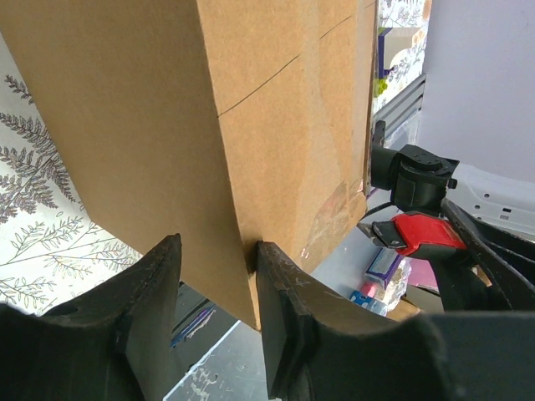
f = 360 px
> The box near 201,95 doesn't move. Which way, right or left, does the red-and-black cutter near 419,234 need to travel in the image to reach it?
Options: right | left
left
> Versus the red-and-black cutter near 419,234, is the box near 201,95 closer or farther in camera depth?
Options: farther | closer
closer
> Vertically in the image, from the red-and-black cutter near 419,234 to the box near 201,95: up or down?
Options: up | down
up
